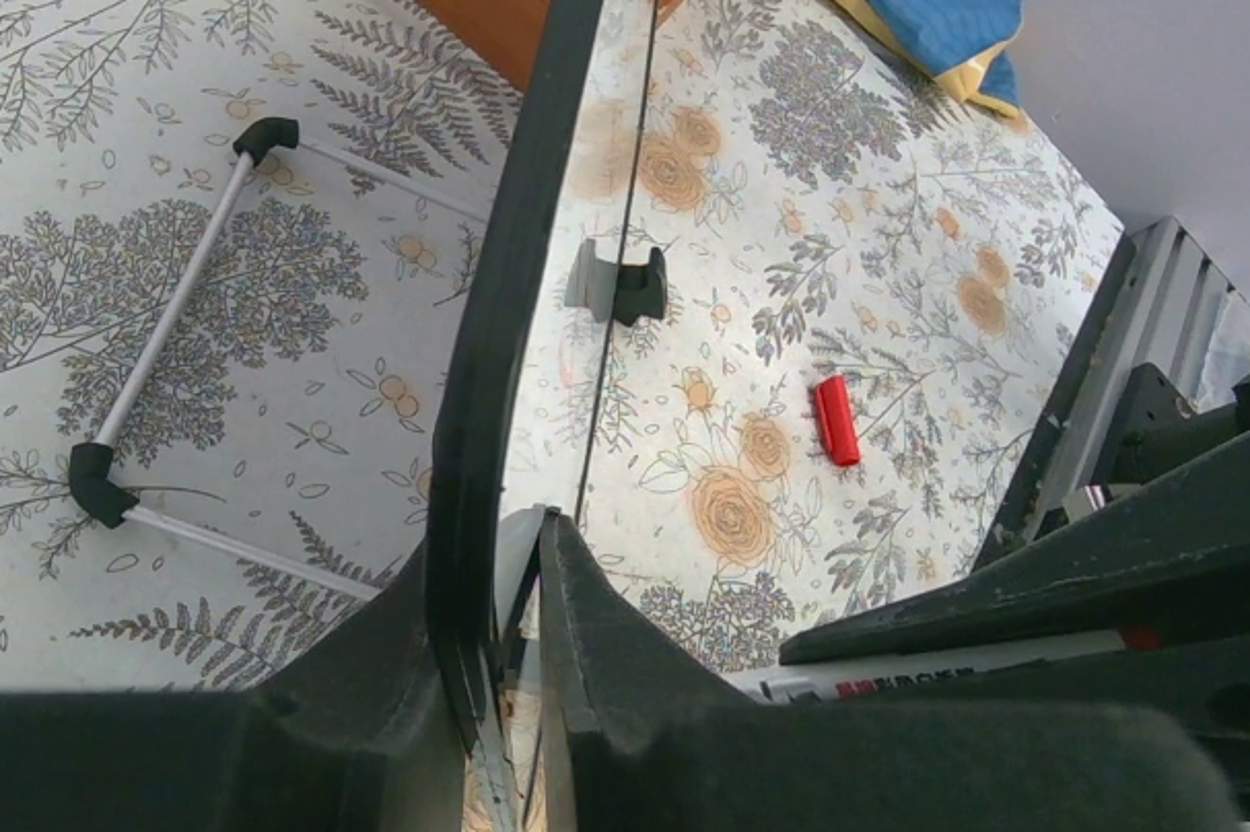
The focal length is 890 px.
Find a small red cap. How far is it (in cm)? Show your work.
Pixel: (832, 421)
Endpoints: (826, 378), (843, 465)
Span in the image = √((843 - 826)² + (465 - 378)²) = 89 px
Actual span ≈ 4.0 cm
Distance from the camera = focal length · actual span / span in the image = 890 · 4.0 / 89 = 40.0 cm
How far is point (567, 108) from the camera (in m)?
0.092
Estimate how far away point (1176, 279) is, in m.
0.646
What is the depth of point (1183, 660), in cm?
15.8
